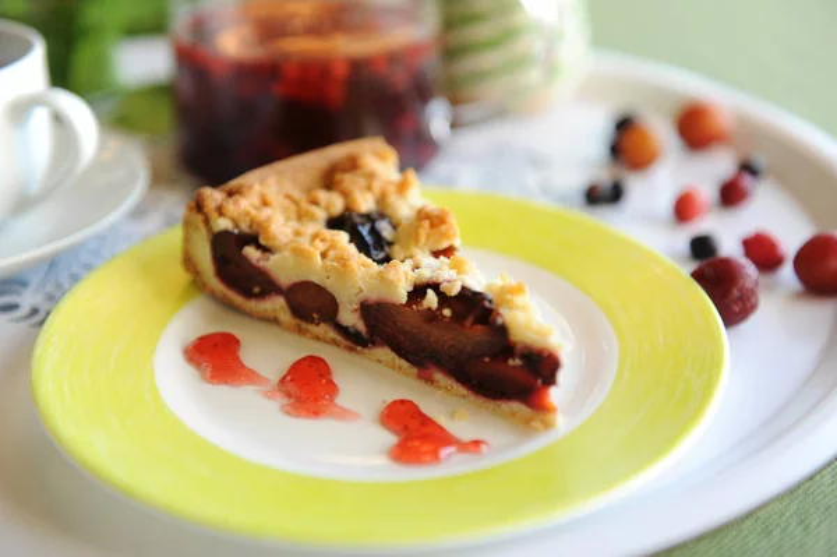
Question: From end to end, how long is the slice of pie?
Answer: 13.3 centimetres

